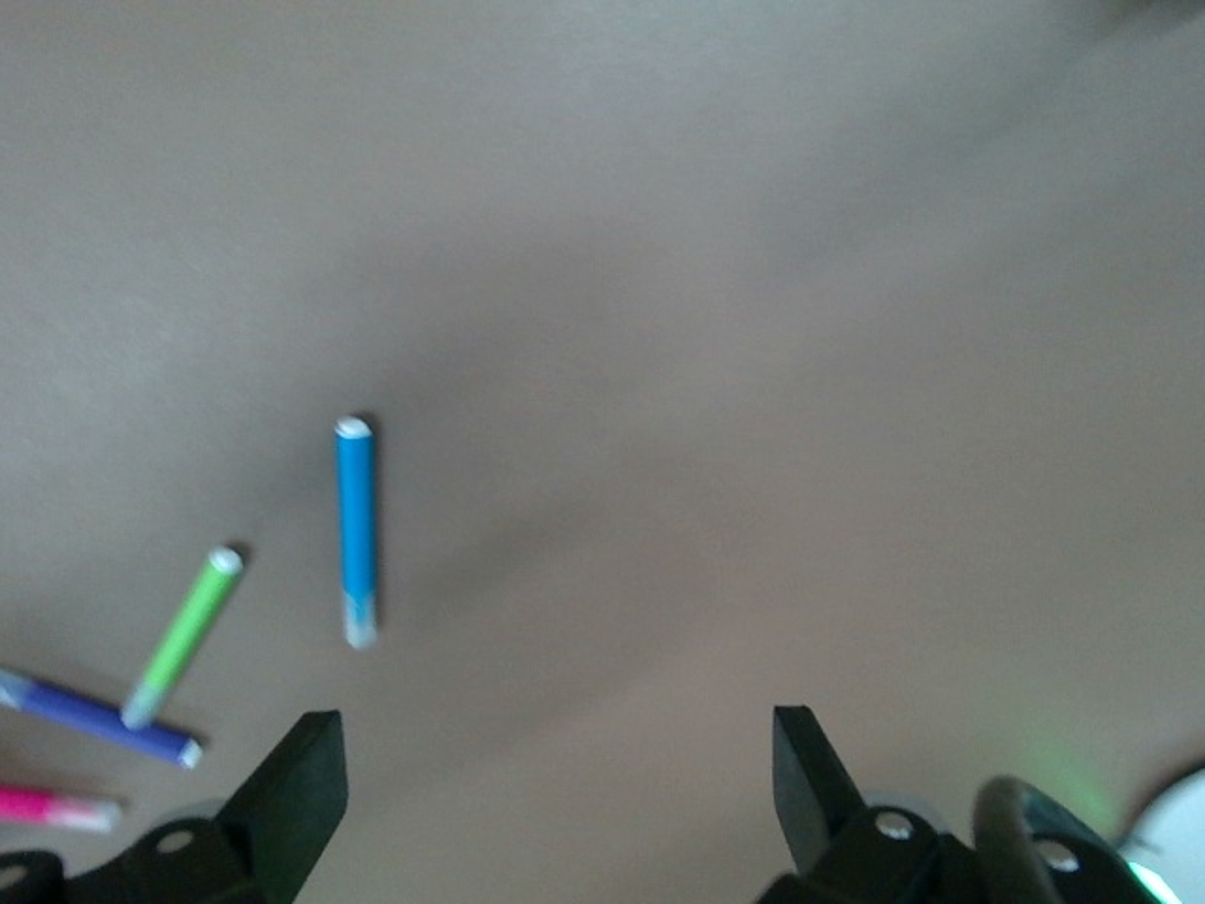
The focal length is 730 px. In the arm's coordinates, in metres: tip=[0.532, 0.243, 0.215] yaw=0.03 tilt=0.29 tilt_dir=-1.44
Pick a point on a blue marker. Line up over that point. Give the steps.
Blue marker: pixel (353, 434)
Where the gripper would land: (567, 401)
Offset right in the image ≈ -0.103 m
Offset up in the image ≈ -0.008 m
Image right, in the arm's axes = (cos(yaw), sin(yaw)) = (cos(0.03), sin(0.03)) = (1.000, 0.030)
Image up, in the arm's axes = (-sin(yaw), cos(yaw)) = (-0.030, 1.000)
Move = offset right * image right + offset up * image up = -0.103 * (1.000, 0.030) + (-0.008) * (-0.030, 1.000) = (-0.103, -0.011) m
Target = tip + move = (0.532, 0.243) + (-0.103, -0.011) = (0.429, 0.232) m
Length of the move = sqrt((-0.103)^2 + (-0.011)^2) = 0.104 m
Lined up before the move (within 0.02 m)? 0.104 >= 0.02, so no
